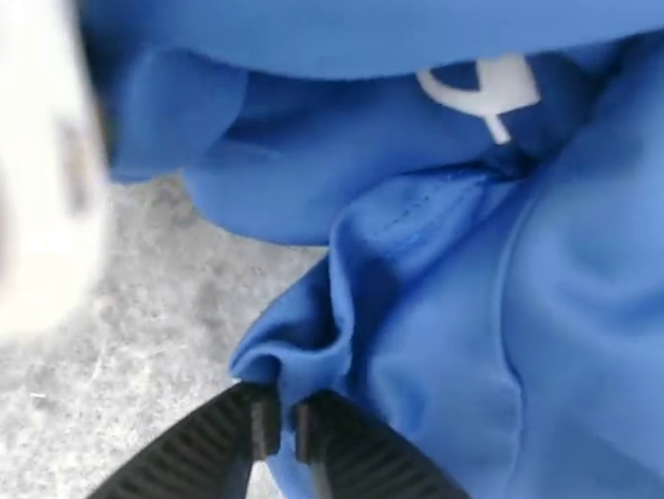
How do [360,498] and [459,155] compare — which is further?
[459,155]

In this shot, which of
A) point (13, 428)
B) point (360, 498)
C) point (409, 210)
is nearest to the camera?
point (360, 498)

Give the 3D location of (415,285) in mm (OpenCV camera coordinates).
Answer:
(17, 7, 112)

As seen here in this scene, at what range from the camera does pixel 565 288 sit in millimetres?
106

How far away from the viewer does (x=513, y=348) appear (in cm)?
11.3

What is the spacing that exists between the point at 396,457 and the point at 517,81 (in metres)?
0.074

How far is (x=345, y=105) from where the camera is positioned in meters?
0.108

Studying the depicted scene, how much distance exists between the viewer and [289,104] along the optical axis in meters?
0.109

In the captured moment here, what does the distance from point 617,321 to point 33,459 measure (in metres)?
0.150

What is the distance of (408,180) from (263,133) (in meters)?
0.031

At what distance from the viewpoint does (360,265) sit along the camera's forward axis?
11.2 centimetres

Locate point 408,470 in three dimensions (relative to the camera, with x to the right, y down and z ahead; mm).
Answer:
(12, 36, 89)

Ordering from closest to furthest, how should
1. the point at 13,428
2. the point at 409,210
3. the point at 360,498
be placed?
the point at 360,498, the point at 409,210, the point at 13,428

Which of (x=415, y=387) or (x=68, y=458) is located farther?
(x=68, y=458)

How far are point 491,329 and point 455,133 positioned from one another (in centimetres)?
4.0

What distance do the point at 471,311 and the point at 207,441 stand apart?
56mm

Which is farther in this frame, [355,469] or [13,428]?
[13,428]

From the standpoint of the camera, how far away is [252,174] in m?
0.111

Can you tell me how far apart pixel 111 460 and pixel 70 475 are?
0.043 feet

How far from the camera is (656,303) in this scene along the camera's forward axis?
0.106 metres

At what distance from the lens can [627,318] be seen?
10.8cm

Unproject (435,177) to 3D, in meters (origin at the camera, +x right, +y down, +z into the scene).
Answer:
(0.021, -0.014, 0.108)

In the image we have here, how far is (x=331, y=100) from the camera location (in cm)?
10.8
